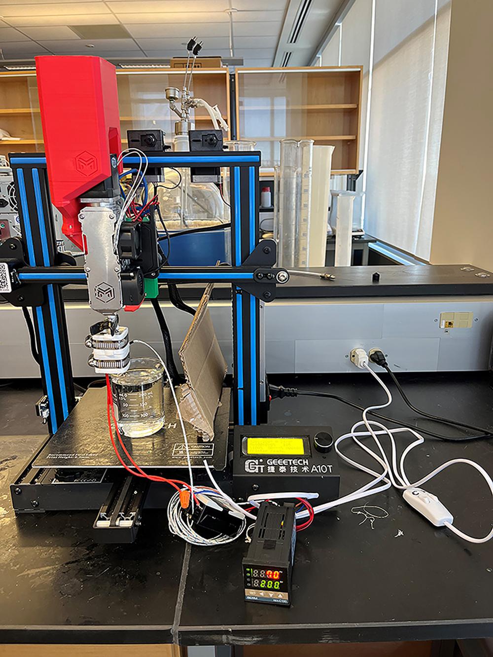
What's the camera's distance to the glassware on shelf at pixel [293, 202]? Report lengths in inches. Return JSON. Answer: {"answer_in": 59.8}
I want to know how far the cardboard piece at pixel [202, 371] is from the camera. Report lengths in inches. Return JSON. Answer: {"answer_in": 36.7}
how far behind the spot at [244, 189], depth-wise, is the spot at [290, 360]? Report lengths in inches. Return JSON. Answer: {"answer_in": 11.9}
In this picture, how far from the camera is the spot at [77, 425]? Report lengths in inches. Return JSON. Answer: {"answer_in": 36.3}
